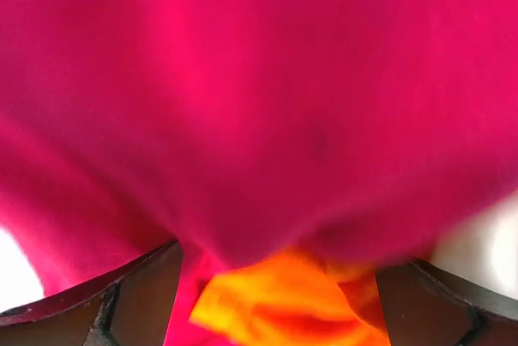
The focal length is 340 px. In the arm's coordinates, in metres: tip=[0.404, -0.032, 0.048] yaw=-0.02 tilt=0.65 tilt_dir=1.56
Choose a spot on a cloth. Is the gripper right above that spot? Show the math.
Cloth: pixel (283, 305)
Going straight down, the gripper lands at: (275, 247)
Gap right in the picture ≈ 0.004 m
Gap up in the picture ≈ -0.037 m
Picture right, in the arm's axes = (cos(yaw), sin(yaw)) = (cos(-0.02), sin(-0.02)) = (1.000, -0.020)
Picture up, in the arm's axes = (-sin(yaw), cos(yaw)) = (0.020, 1.000)
Move = gap right * picture right + gap up * picture up = 0.004 * (1.000, -0.020) + (-0.037) * (0.020, 1.000) = (0.003, -0.037) m
New position = tip + move = (0.404, -0.032) + (0.003, -0.037) = (0.407, -0.069) m
Distance to move = sqrt(0.003^2 + (-0.037)^2) = 0.037 m
Lined up (within 0.02 m)? 0.037 >= 0.02, so no
